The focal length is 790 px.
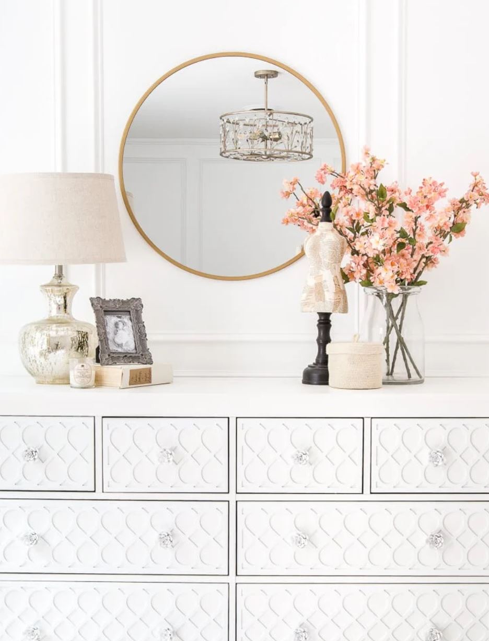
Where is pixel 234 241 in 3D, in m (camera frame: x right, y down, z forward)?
(-0.03, -0.25, 2.57)

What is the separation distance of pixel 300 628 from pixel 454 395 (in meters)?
0.75

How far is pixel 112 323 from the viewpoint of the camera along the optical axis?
91.0 inches

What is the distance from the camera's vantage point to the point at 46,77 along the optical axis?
257 centimetres

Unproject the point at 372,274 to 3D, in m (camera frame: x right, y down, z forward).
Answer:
(0.37, -0.13, 2.30)

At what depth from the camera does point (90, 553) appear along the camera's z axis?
209 centimetres

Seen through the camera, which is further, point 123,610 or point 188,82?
point 188,82

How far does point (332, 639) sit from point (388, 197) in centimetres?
128

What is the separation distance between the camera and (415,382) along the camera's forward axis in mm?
2336

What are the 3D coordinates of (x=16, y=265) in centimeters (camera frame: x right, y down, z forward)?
(-71, -17, 248)

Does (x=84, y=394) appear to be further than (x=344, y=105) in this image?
No

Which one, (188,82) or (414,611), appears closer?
(414,611)

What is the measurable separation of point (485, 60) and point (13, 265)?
165 centimetres

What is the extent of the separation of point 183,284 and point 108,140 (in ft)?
1.70

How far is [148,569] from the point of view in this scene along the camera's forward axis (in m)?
2.09

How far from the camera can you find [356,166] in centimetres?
236

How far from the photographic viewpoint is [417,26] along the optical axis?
2.56 meters

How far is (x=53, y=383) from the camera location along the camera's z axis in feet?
7.43

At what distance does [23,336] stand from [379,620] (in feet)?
4.19

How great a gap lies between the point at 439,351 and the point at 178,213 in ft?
3.14

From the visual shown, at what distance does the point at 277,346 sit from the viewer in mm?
2593
